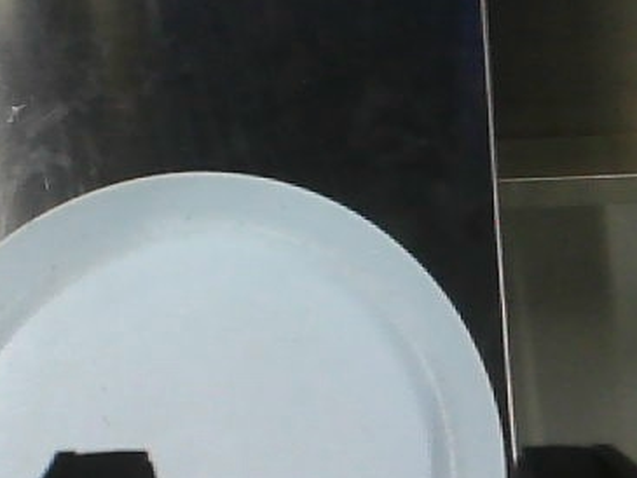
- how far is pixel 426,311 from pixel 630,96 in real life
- About 56.8 centimetres apart.
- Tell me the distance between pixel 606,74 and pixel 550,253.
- Estimated: 37.1 centimetres.
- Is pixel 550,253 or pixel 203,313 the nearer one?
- The closer one is pixel 203,313.
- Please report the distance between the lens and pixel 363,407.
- I'd say 26.2 centimetres.
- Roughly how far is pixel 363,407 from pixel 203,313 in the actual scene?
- Around 6.0 centimetres, point to point.
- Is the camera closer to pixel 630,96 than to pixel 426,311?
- no
